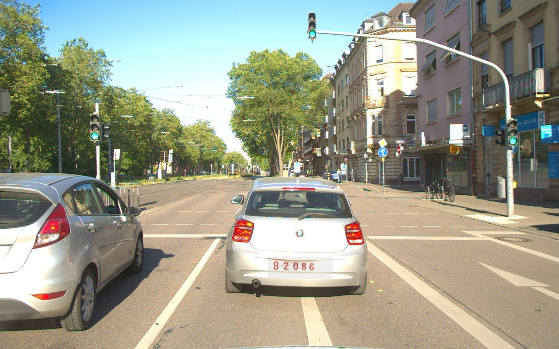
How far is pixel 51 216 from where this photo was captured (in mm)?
4170

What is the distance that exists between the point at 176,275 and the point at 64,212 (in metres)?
2.82

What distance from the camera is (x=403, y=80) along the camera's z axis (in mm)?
49423

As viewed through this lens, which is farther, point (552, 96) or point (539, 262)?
point (552, 96)

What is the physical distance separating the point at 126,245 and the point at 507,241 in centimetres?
833

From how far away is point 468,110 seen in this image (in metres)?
26.8

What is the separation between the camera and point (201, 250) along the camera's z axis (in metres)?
8.86

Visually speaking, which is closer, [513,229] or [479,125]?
[513,229]

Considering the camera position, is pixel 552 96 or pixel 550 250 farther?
pixel 552 96

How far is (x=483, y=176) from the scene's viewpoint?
2552 cm

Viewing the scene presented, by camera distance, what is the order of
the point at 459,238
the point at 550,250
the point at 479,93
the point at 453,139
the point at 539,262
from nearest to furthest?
the point at 539,262, the point at 550,250, the point at 459,238, the point at 479,93, the point at 453,139

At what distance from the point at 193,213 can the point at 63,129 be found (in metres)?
45.5

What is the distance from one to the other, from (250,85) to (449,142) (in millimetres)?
39990

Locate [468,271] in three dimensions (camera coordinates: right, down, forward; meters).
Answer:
(2.89, 1.49, 7.37)

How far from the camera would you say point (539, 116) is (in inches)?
782

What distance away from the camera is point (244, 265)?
17.2 ft

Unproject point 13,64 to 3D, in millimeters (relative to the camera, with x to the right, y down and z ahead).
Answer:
(-24138, -9095, 41875)

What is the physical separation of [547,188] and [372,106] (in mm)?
31294

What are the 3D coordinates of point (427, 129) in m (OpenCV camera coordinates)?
(10.24, -2.87, 33.53)

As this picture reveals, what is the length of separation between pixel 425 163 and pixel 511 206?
16170mm

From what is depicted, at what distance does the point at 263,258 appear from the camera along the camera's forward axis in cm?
519

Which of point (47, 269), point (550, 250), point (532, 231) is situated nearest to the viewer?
point (47, 269)

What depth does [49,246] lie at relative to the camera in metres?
4.05
